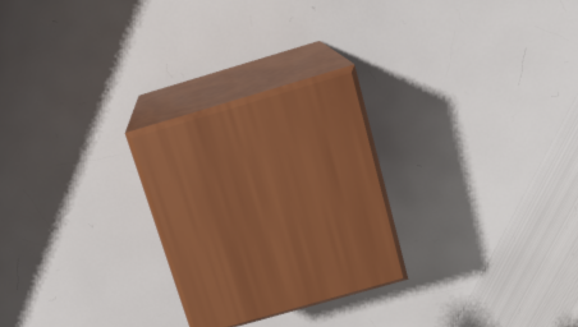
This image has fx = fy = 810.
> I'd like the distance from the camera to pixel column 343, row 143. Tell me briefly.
Roughly 0.190m.
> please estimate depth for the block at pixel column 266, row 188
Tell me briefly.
0.191m or so.
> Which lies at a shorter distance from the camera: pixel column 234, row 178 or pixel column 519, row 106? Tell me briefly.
Pixel column 234, row 178, it seems.
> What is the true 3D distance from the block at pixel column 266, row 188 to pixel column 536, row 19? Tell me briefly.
Straight line: 0.104m.
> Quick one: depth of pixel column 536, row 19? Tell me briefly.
Around 0.245m.
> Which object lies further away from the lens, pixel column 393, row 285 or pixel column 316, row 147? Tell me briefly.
Farther: pixel column 393, row 285
